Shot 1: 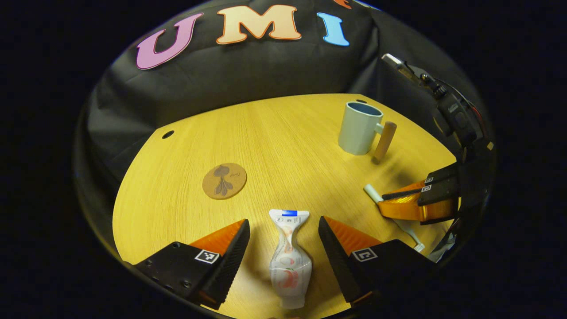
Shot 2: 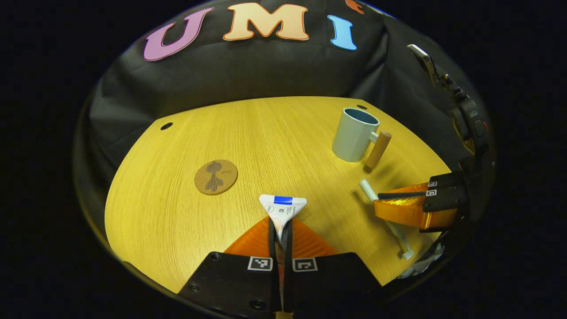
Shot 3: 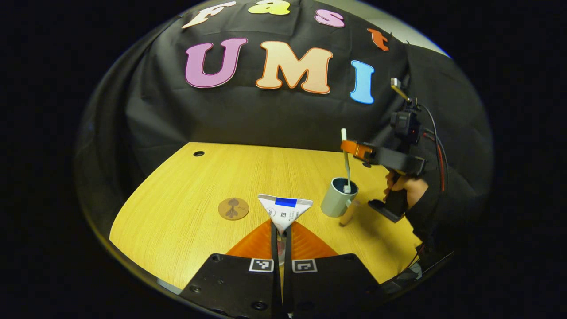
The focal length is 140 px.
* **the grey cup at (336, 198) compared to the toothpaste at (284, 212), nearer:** the toothpaste
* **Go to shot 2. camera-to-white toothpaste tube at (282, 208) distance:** 13.3 centimetres
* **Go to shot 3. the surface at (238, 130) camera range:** 66.1 centimetres
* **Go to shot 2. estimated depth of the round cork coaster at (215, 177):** 23.0 centimetres
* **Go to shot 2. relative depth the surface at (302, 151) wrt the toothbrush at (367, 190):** 12.8 centimetres
